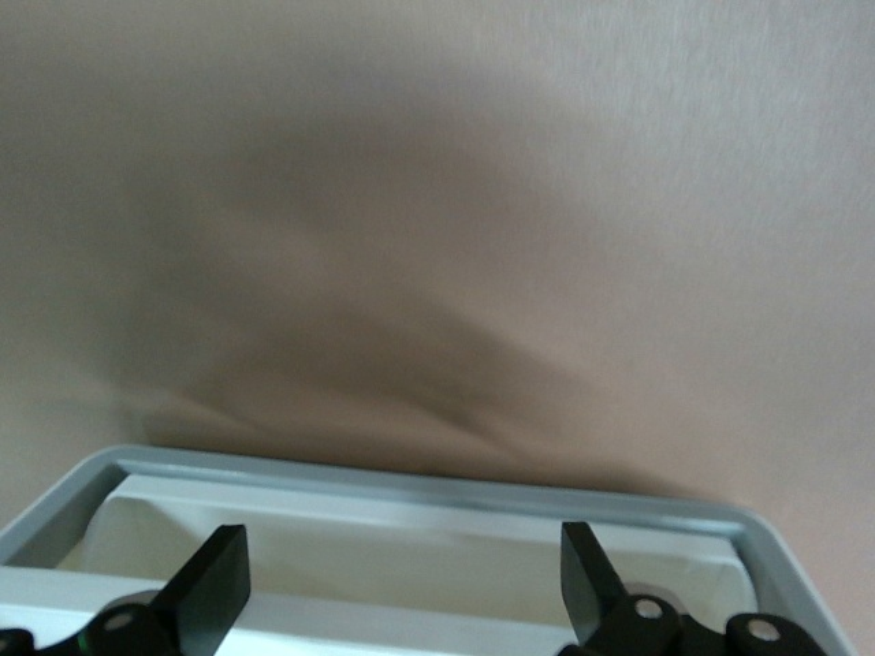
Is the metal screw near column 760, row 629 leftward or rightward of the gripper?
right
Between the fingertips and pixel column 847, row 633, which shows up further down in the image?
pixel column 847, row 633
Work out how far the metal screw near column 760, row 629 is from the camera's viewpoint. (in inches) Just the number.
3.7
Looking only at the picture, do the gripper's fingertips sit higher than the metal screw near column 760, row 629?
yes
